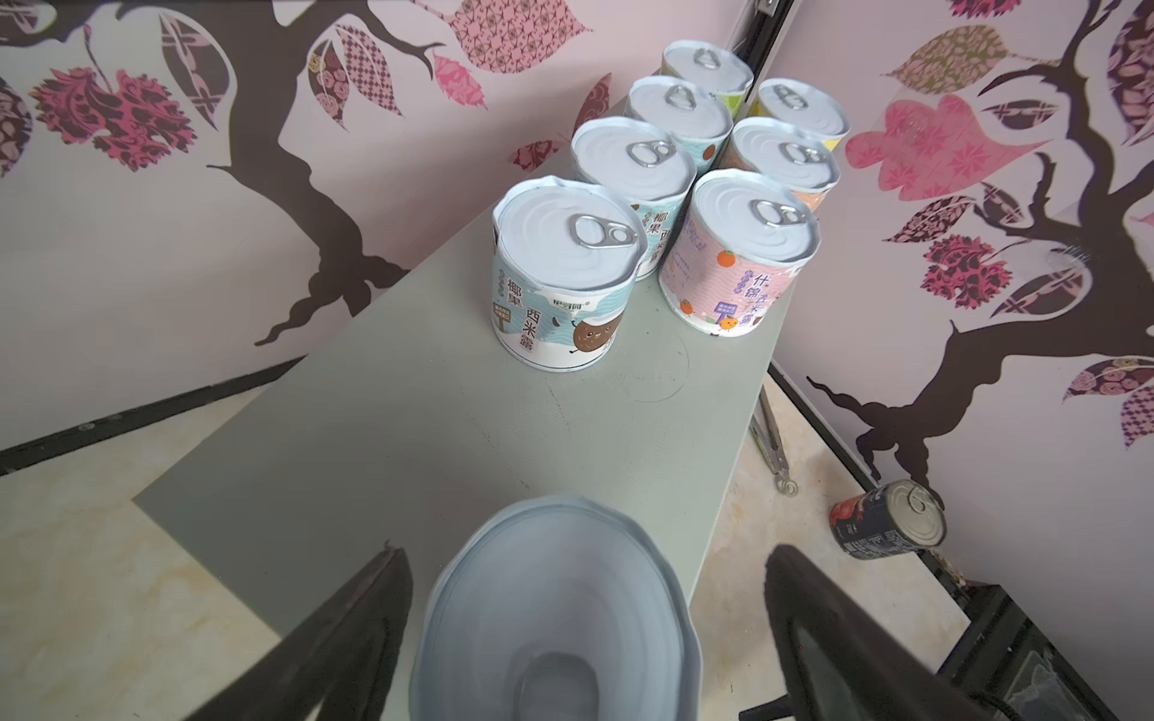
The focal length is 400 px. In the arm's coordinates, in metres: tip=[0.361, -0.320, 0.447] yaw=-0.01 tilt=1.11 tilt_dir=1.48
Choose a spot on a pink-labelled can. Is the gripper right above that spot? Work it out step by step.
Pink-labelled can: at (747, 241)
Where the gripper would land: (568, 588)
Error right in the picture ≈ 0.093 m
Error up in the picture ≈ 0.152 m
Picture right, in the arm's axes = (cos(yaw), sin(yaw)) = (cos(-0.01), sin(-0.01)) = (1.000, -0.010)
Picture up, in the arm's axes = (-sin(yaw), cos(yaw)) = (0.010, 1.000)
Move = error right · picture right + error up · picture up = 0.093 · (1.000, -0.010) + 0.152 · (0.010, 1.000) = (0.095, 0.151) m
Goal = tip + move = (0.361, -0.320) + (0.095, 0.151) = (0.456, -0.169) m
Length of the move = √(0.095² + 0.151²) = 0.178 m
Lined up (within 0.02 m)? 0.178 ≥ 0.02, so no
